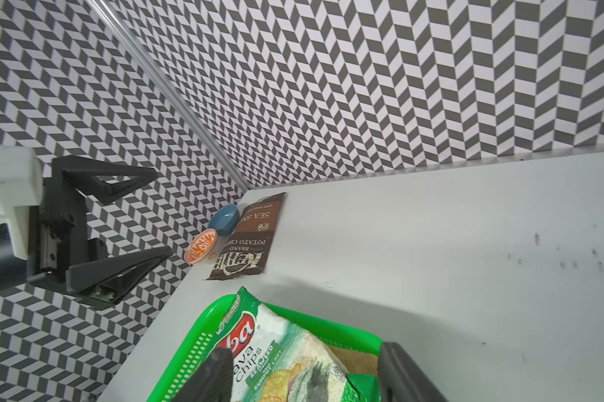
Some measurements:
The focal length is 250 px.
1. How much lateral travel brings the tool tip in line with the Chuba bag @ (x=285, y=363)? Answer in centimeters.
Left by 0.5 centimetres
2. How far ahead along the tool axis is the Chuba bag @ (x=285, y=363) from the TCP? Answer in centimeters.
12.7 centimetres
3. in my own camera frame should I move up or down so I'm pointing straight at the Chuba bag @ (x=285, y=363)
Down
